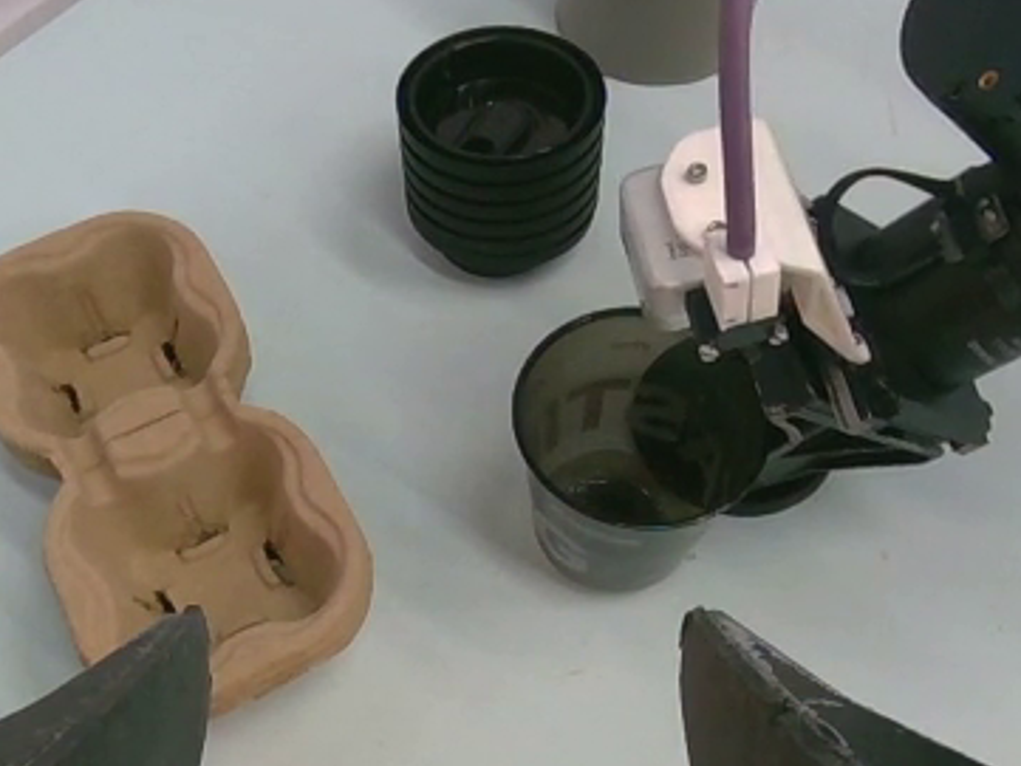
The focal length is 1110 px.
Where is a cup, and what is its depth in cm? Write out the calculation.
Location: (643, 433)
Endpoints: (531, 469), (763, 419)
Span in the image = sqrt((763 - 531)**2 + (469 - 419)**2) = 237 px
True span ~ 8.5 cm
Distance from the camera = focal length * true span / span in the image = 1110 * 8.5 / 237 = 39.8 cm
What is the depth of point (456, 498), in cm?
46.6
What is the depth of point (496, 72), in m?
0.49
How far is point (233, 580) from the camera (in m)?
0.43
